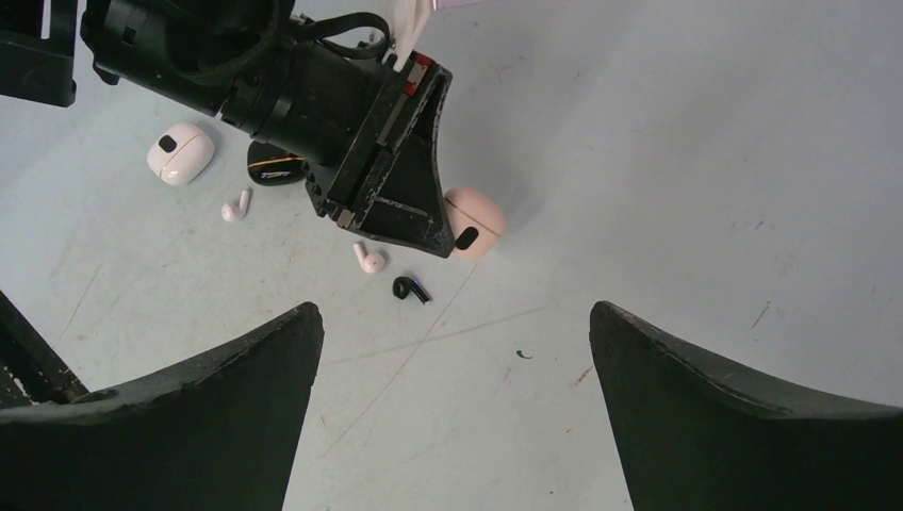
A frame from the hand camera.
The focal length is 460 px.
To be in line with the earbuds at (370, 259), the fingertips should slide 2.6 inches to the left.
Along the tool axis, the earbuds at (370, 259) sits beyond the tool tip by 5.8 inches.
